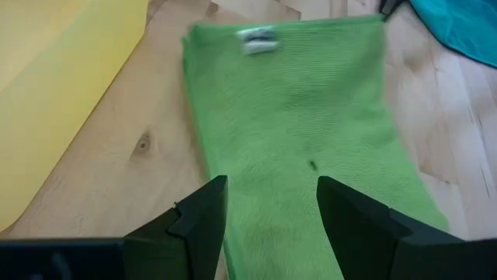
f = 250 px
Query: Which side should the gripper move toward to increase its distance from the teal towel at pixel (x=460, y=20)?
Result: left
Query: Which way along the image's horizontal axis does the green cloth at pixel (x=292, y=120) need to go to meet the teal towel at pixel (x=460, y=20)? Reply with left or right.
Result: right
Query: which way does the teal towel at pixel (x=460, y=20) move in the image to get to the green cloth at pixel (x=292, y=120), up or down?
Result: down
